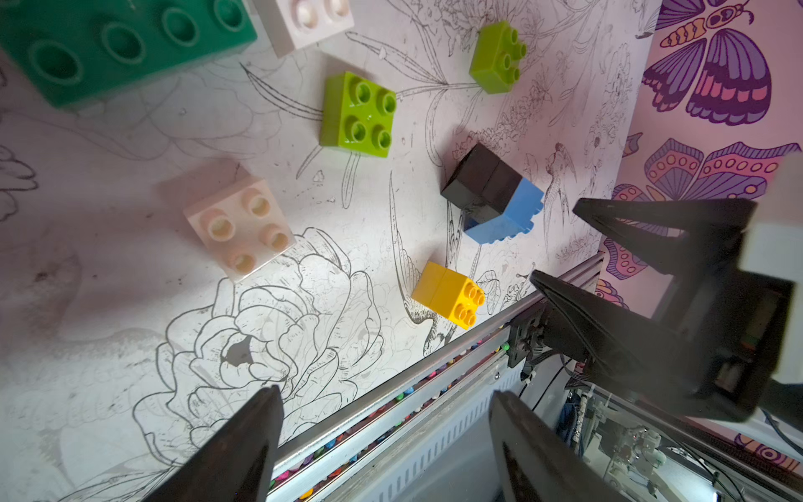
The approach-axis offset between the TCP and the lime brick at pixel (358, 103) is 0.084 m.
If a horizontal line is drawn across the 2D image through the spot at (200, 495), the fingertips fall above it.
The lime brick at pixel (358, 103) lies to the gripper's left.
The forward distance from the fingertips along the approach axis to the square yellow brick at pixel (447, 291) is 0.108 m.
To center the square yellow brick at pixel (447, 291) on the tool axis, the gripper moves 0.042 m right and 0.033 m down.
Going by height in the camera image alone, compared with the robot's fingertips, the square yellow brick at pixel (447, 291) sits higher.
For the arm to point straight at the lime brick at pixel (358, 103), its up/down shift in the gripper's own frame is 0.084 m up.
